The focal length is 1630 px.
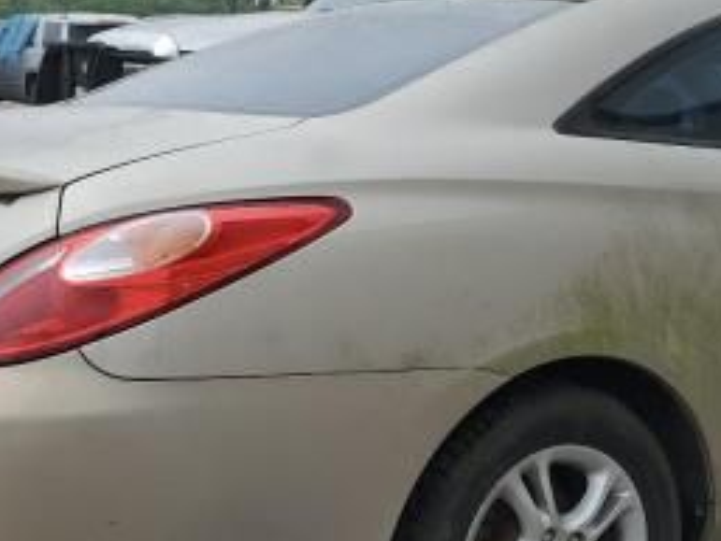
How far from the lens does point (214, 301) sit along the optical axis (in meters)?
2.69

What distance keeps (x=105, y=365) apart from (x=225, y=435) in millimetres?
223

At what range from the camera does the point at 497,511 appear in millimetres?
3058

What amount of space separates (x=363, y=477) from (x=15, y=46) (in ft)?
75.5

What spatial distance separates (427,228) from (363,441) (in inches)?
15.8

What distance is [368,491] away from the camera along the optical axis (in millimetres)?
2819

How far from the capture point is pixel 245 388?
8.82 ft

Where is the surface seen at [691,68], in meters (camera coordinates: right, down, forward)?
(0.70, -0.43, 3.45)

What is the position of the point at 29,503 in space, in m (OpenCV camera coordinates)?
(-0.51, 0.37, 2.60)

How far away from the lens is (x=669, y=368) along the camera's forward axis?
10.4 ft

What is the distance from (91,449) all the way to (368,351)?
50cm

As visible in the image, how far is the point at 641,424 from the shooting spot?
3187 mm

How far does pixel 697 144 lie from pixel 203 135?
1.04 m

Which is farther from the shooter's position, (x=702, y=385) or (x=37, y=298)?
(x=702, y=385)

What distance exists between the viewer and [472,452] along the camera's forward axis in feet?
9.67

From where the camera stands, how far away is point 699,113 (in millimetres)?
3432

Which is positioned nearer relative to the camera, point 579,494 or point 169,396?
point 169,396

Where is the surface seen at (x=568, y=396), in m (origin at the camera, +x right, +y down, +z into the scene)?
(0.39, 0.24, 3.07)

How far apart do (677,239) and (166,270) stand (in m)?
1.08

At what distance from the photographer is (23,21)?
25474mm
